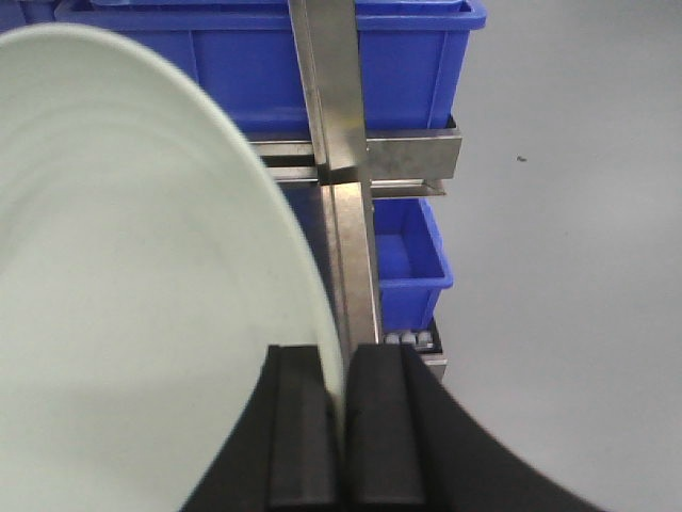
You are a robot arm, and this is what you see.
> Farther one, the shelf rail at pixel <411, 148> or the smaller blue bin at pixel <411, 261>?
I'd go with the smaller blue bin.
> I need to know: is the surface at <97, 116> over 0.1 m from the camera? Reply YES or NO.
YES
